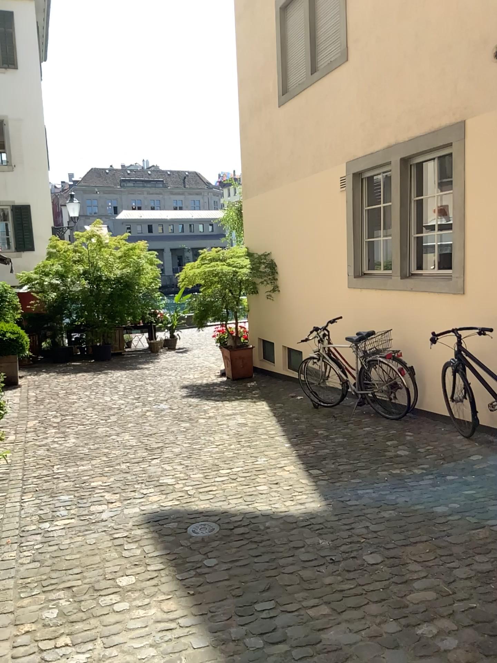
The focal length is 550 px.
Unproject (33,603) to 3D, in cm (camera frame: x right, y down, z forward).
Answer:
(-97, 123, 249)

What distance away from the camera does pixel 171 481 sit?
4000 millimetres

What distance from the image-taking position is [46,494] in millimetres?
3873

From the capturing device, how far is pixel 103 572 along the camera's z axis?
2.74 m

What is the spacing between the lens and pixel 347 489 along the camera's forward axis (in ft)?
12.4

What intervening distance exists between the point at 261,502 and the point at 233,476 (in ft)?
1.82

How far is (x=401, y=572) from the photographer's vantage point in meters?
2.62

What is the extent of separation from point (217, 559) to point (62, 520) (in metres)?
1.17

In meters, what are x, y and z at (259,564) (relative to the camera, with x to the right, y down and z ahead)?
(0.05, 1.17, 2.74)

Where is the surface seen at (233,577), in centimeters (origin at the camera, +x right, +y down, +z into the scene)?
(-8, 118, 263)

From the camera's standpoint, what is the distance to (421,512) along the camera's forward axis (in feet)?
10.9

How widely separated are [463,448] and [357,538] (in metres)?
2.05

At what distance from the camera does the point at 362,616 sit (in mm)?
2281

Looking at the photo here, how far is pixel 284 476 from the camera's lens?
13.4ft

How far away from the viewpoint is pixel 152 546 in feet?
9.82
